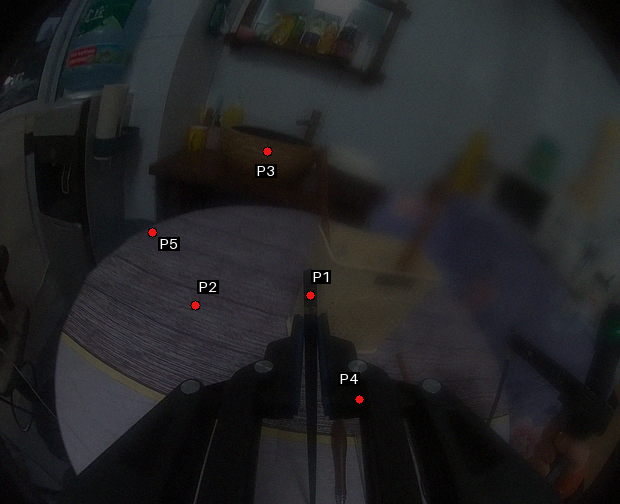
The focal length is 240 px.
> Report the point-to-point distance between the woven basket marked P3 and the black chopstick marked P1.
69 cm
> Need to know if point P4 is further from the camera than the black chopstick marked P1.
no
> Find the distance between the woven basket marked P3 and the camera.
70 cm
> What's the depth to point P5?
38 cm
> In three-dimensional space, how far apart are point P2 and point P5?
20 cm
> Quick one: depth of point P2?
29 cm
